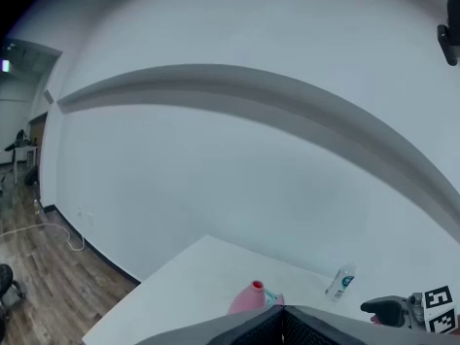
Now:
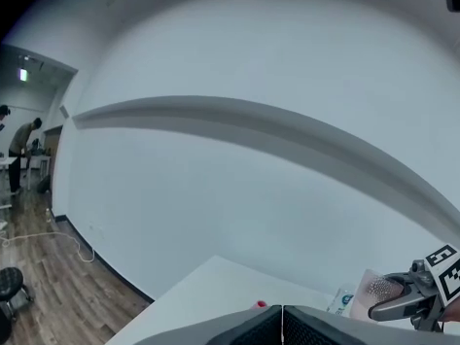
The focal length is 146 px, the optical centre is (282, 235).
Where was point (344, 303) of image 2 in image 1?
[344, 285]
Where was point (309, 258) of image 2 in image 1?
[305, 237]
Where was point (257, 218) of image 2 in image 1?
[250, 194]
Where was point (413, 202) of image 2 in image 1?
[414, 183]
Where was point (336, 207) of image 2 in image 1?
[335, 184]
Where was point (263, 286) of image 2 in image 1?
[256, 266]
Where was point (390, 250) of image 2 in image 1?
[388, 231]
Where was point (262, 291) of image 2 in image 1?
[255, 271]
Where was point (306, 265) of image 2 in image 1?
[302, 245]
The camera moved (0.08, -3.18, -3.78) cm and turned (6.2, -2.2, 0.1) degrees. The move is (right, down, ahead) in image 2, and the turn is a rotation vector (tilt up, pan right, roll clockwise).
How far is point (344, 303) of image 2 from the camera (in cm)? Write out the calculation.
Match in image 1: (344, 285)
Lens distortion: too large to triangulate
Depth by eye ≈ 53.5 cm
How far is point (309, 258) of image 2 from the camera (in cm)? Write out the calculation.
Match in image 1: (305, 237)
Lens distortion: small
Corrected for the turn = (305, 237) rotated by (-6.2, 2.2, -0.1) degrees = (311, 253)
Disparity in y = 253 − 258 = -5 px, too small to triangulate
Depth by eye ≈ 74.0 cm
